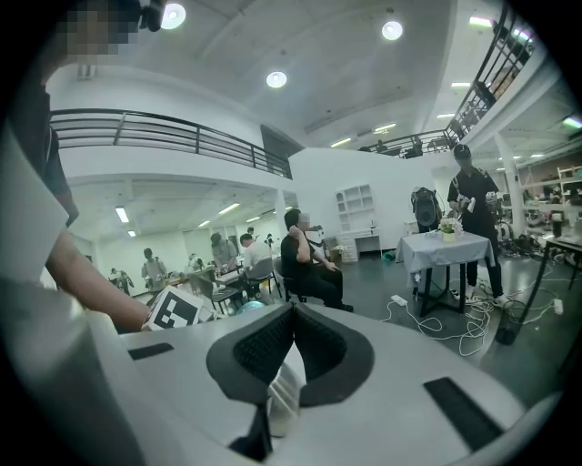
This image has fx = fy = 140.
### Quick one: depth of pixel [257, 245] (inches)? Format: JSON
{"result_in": 92.6}

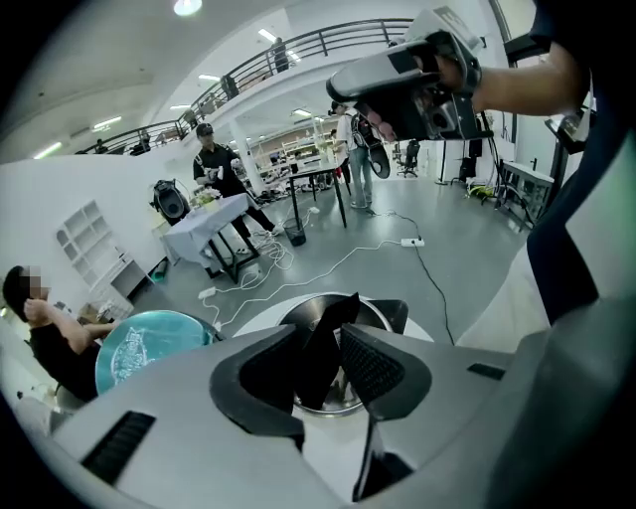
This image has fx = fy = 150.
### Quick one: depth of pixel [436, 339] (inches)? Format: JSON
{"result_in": 30.9}

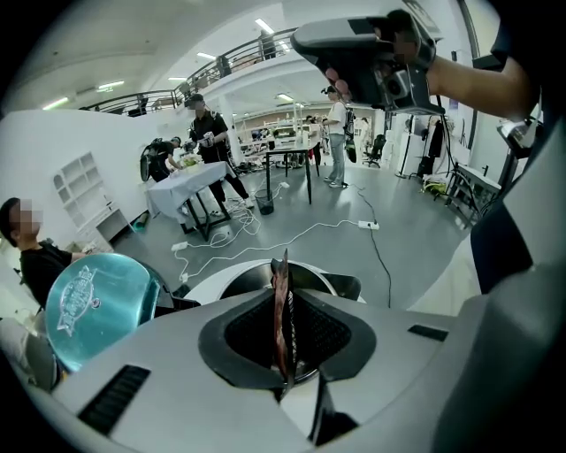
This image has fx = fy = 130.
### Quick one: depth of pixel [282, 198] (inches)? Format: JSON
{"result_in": 92.0}

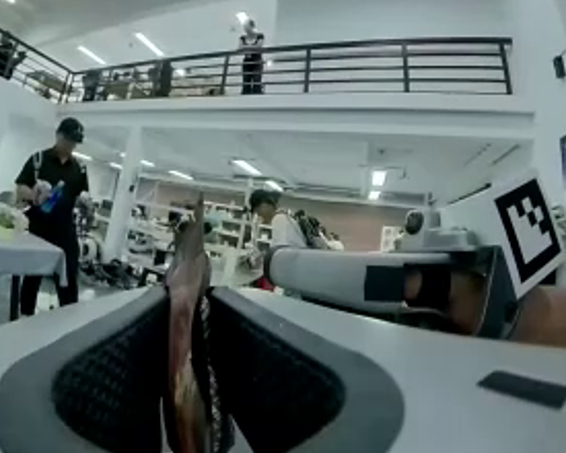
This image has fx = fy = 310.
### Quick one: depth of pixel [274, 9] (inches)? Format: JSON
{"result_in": 204.7}

